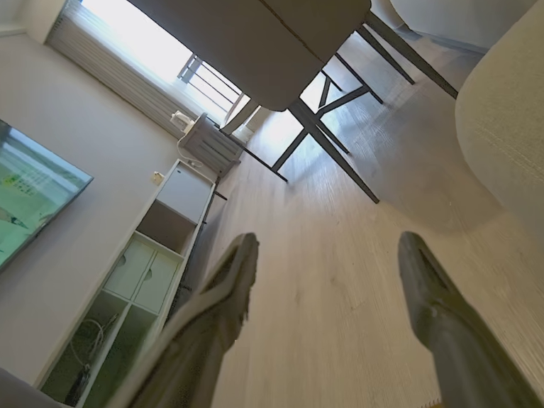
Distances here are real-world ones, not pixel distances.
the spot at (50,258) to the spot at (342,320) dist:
1.96 meters
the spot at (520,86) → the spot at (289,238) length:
1.28 meters
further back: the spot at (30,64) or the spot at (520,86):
The spot at (30,64)
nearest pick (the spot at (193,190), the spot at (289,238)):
The spot at (289,238)
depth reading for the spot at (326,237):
1.26 meters
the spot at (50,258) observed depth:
2.24 meters
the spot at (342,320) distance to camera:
0.93 meters
